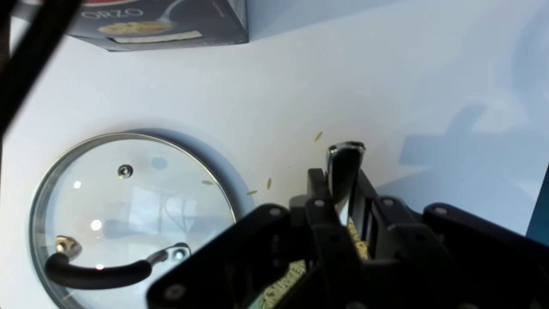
Checking: how far is the surface at (453, 260) from my camera right now? Report lengths in cm. Round it. Format: JSON
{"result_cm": 9}
The surface at (209, 111) — depth? Report lengths in cm. Round it. Format: JSON
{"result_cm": 24}
Between the surface at (320, 192) and the surface at (523, 43), what's closest to the camera? Format: JSON
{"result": "surface at (320, 192)"}
What is the direct line distance between the surface at (209, 111) and the surface at (517, 128)? Report lengths in cm. Round it. Format: JSON
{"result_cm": 22}
How far does the camera sit from the surface at (354, 17)? Report lengths in cm. Round it. Format: JSON
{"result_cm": 22}
Find the depth of the surface at (517, 128). Report lengths in cm. Round it. Format: JSON
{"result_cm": 23}
